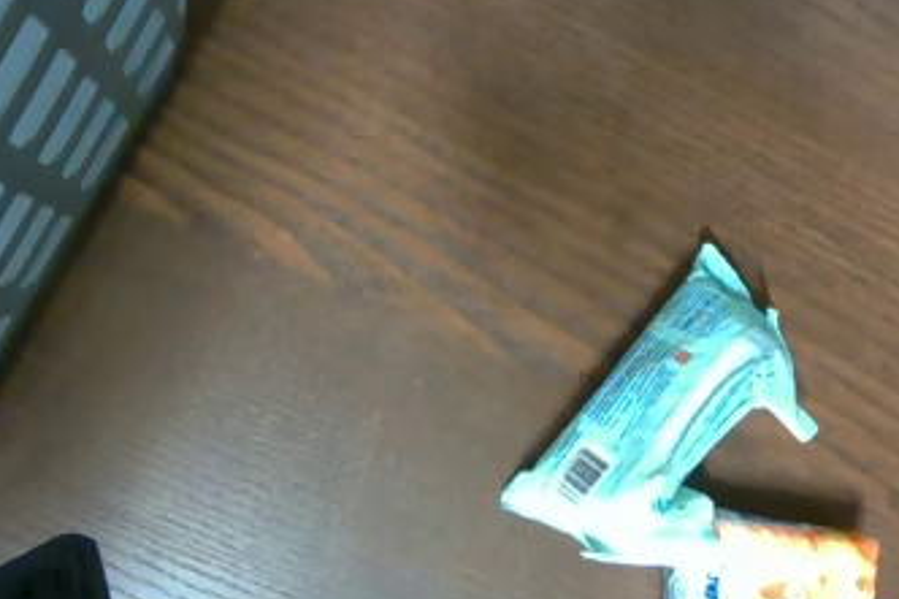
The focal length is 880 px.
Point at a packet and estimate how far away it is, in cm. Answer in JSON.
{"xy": [705, 369], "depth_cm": 31.5}
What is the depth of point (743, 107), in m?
0.373
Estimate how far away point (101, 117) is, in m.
0.265
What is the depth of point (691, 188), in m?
0.365
